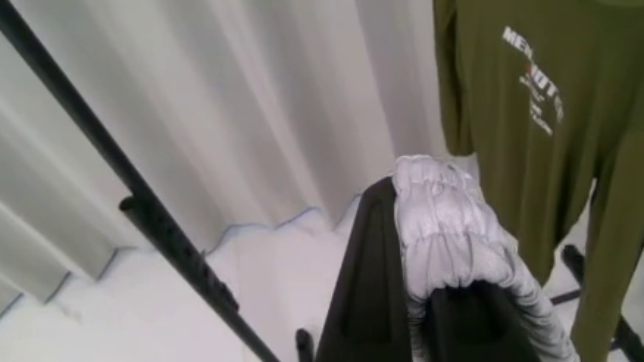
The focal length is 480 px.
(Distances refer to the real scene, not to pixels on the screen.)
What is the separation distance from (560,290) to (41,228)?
4.532 ft

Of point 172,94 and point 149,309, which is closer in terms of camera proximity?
point 172,94

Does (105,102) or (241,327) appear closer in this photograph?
(241,327)

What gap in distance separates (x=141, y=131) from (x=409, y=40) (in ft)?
2.34

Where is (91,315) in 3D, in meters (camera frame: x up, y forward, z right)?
(-0.414, 1.489, -0.698)

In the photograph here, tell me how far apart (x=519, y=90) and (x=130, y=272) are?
4.566 feet

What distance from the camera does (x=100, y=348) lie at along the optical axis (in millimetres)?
1400

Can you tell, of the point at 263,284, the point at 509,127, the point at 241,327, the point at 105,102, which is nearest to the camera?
the point at 509,127

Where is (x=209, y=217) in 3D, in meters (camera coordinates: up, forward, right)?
(-0.112, 1.487, -0.338)

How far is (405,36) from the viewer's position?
1202 millimetres

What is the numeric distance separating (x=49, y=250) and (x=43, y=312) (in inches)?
11.00

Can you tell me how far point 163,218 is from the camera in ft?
2.08

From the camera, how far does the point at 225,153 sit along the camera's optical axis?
4.379ft

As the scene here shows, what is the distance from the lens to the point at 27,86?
43.92 inches

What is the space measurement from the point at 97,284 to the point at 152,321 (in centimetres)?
26.9

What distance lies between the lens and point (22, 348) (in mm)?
1475

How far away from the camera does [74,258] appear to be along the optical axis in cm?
145.2

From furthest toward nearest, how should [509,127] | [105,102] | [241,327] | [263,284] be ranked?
1. [263,284]
2. [105,102]
3. [241,327]
4. [509,127]

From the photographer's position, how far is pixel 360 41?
1.16 m

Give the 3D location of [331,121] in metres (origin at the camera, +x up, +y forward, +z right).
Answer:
(0.162, 1.326, 0.032)

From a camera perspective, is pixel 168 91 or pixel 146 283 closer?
pixel 168 91

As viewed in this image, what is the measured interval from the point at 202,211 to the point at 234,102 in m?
0.39

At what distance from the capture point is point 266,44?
111.3 cm
